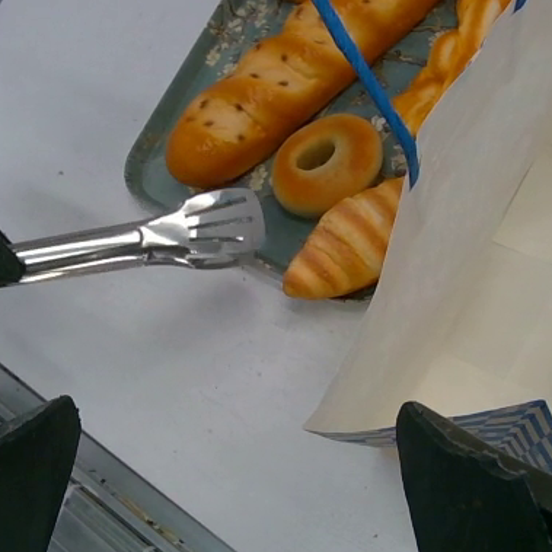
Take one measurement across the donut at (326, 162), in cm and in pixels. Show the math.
Real span ≈ 9.9 cm
Edge pixels: (274, 194), (378, 132)
Span in pixels = sqrt((378 - 274)^2 + (194 - 132)^2) = 121 px
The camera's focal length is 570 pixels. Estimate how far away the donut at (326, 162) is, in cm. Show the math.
Distance = focal length * real span / span in pixels = 570 * 9.9 / 121 = 46.6 cm
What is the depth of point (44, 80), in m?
0.67
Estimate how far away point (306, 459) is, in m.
0.47
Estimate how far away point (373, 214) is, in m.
0.43
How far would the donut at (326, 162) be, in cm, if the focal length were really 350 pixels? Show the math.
Distance = focal length * real span / span in pixels = 350 * 9.9 / 121 = 28.6 cm
